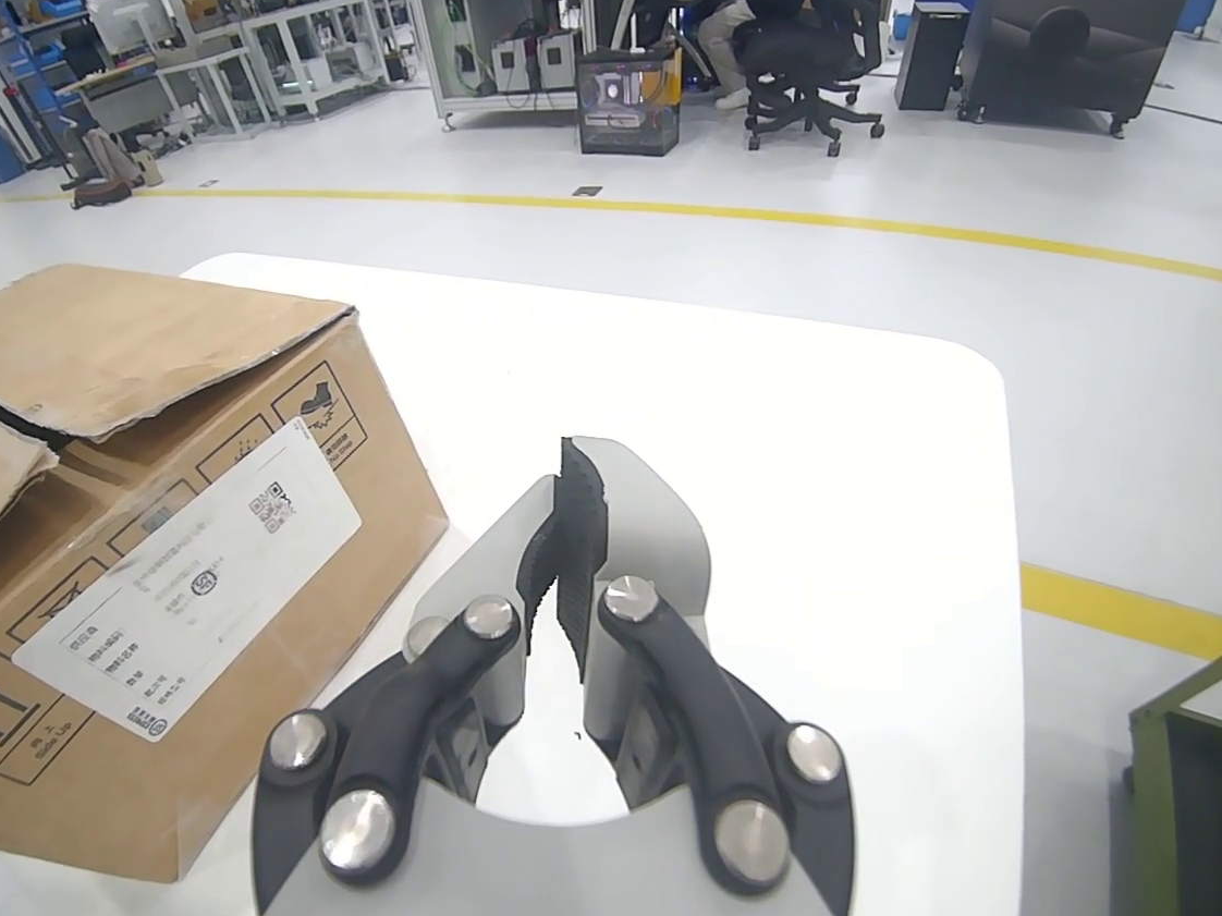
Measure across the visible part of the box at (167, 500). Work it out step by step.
Real size ≈ 29.1 cm
Opposite edges: (167, 278), (167, 880)
Apparent size = 880 − 278 = 602 px
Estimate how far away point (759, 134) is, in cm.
246.6
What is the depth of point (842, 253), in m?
1.737
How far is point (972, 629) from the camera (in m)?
0.259
